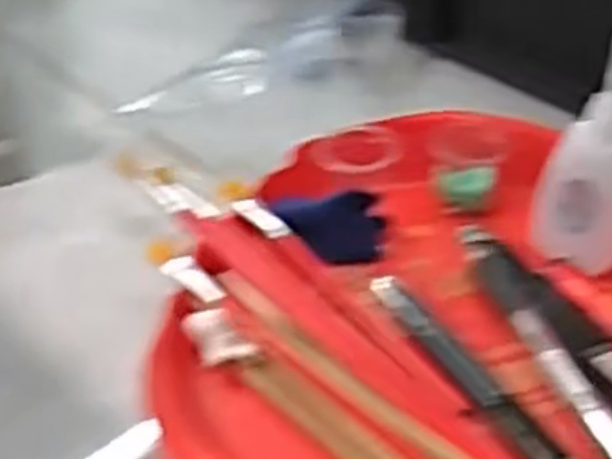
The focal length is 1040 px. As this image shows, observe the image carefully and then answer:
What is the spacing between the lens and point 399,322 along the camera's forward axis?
44.4cm

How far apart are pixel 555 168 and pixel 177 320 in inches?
7.06

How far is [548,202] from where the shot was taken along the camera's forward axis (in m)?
0.469

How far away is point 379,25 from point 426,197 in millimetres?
149

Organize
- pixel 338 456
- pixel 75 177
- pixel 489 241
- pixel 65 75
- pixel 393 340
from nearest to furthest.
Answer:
pixel 338 456 < pixel 393 340 < pixel 489 241 < pixel 75 177 < pixel 65 75

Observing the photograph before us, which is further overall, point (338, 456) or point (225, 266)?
point (225, 266)

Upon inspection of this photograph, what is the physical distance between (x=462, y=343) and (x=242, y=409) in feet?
0.312

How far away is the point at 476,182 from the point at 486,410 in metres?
0.140

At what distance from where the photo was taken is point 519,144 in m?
0.500

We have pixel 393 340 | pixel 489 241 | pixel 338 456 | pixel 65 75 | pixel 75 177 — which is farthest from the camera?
pixel 65 75

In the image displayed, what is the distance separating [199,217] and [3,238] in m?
0.096

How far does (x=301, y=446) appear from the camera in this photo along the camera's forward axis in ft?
1.311

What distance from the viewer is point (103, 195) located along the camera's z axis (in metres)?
0.538

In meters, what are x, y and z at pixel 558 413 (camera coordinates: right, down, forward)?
(0.100, 0.073, 0.403)

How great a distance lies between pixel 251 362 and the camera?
0.427 m

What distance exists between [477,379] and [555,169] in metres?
0.109

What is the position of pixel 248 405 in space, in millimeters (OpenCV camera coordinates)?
(-23, 70, 415)

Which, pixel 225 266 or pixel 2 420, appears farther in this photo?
pixel 225 266

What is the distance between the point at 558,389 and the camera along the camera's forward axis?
408 mm

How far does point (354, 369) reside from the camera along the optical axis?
0.425 m

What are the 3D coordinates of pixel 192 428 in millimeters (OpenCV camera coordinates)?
(-44, 76, 403)

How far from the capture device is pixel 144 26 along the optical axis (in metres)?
0.718

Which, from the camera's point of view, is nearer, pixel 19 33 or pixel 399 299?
pixel 399 299
